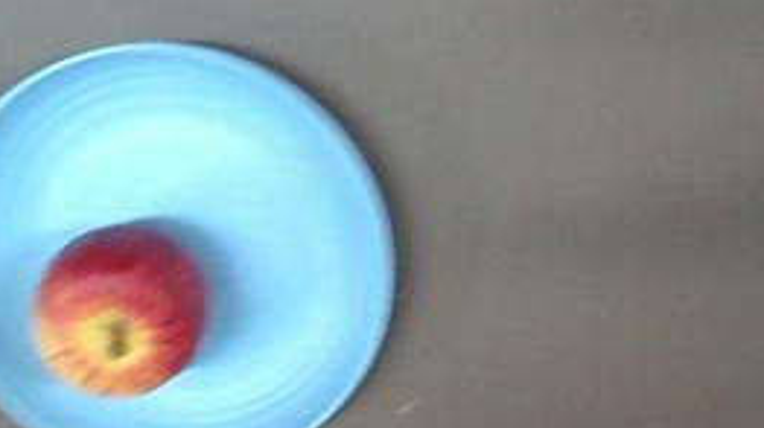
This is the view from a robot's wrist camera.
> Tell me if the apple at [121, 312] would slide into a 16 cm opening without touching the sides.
Yes.
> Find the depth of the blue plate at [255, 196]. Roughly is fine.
51 cm.
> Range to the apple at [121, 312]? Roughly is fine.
46 cm.
